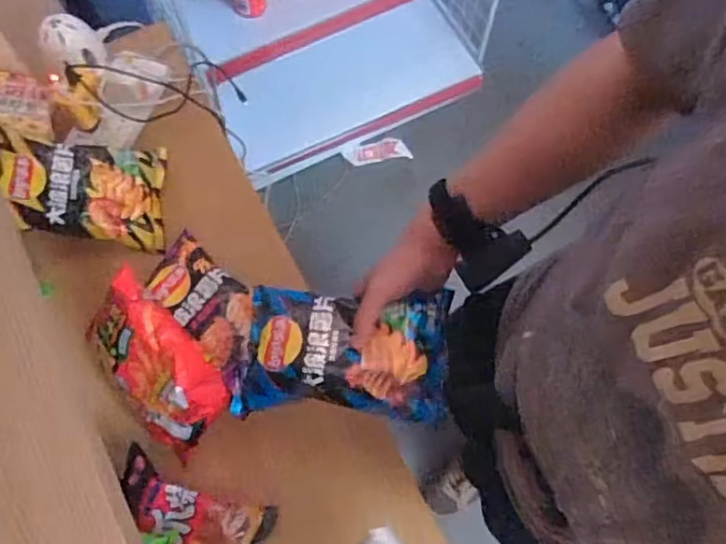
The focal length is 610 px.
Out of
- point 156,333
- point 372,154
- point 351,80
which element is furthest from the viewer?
point 372,154

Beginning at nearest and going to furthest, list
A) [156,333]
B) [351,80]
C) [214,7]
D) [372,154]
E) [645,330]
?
[645,330] < [156,333] < [214,7] < [351,80] < [372,154]

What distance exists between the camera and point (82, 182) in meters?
0.728

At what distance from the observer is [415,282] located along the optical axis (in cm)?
57.3

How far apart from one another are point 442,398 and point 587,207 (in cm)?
21.7

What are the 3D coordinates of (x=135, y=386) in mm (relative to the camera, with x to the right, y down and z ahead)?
(-241, 121, 651)

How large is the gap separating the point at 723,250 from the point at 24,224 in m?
0.719

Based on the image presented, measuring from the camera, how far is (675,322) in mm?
312

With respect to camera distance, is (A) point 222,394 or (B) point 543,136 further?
(A) point 222,394

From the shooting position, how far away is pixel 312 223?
1.648m

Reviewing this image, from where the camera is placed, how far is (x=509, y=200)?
559 mm

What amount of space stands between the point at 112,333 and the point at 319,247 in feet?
3.387

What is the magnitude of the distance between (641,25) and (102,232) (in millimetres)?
625

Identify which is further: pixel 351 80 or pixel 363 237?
pixel 363 237

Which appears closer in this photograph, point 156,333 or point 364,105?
point 156,333

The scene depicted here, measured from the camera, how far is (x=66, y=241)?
755 millimetres

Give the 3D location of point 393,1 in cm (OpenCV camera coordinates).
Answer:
(6.3, -56.1, 127.4)

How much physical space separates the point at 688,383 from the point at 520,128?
0.939 feet

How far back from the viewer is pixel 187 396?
61.3cm

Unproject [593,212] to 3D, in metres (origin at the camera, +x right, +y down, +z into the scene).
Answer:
(0.208, -0.053, 0.553)

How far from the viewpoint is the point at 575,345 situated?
15.15 inches

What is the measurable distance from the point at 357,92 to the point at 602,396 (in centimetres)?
123.4

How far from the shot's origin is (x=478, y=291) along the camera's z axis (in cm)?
58.7
